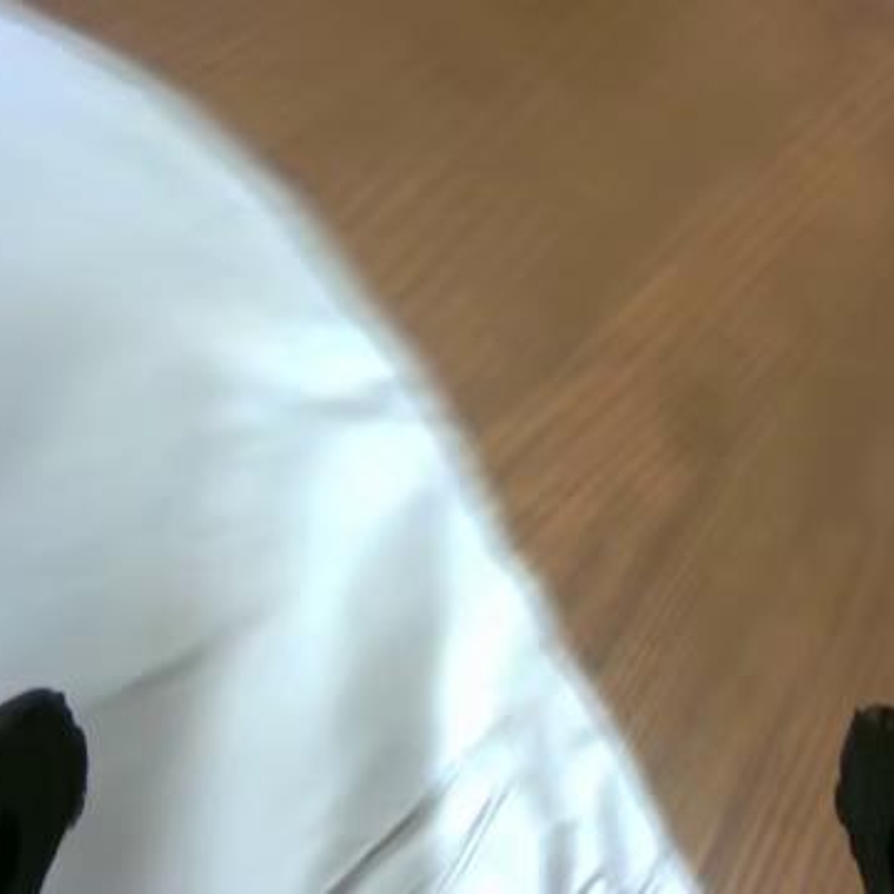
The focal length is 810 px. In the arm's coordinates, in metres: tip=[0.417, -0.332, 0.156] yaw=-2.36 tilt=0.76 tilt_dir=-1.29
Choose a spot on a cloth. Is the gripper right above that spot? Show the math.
Cloth: at (65, 455)
Going straight down, the gripper lands at: (235, 656)
Offset right in the image ≈ -0.050 m
Offset up in the image ≈ 0.055 m
Image right, in the arm's axes = (cos(yaw), sin(yaw)) = (cos(-2.36), sin(-2.36)) = (-0.710, -0.704)
Image up, in the arm's axes = (-sin(yaw), cos(yaw)) = (0.704, -0.710)
Move = offset right × image right + offset up × image up = -0.050 × (-0.710, -0.704) + 0.055 × (0.704, -0.710) = (0.074, -0.004) m
New position = tip + move = (0.417, -0.332) + (0.074, -0.004) = (0.491, -0.336) m
Distance to move = √(0.074² + (-0.004)²) = 0.074 m
Lined up (within 0.02 m)? 0.074 ≥ 0.02, so no
